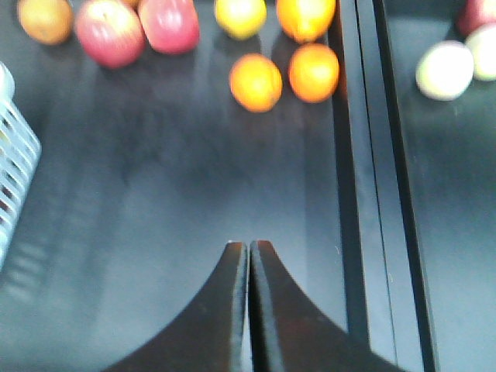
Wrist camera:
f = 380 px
* **less depth (the basket at (x=19, y=143) vs the lemon at (x=242, y=18)):** The basket.
* **grip width for the orange at (x=256, y=79):** 3 inches.
* **the orange at (x=256, y=79) depth from viewpoint:** 21 inches.
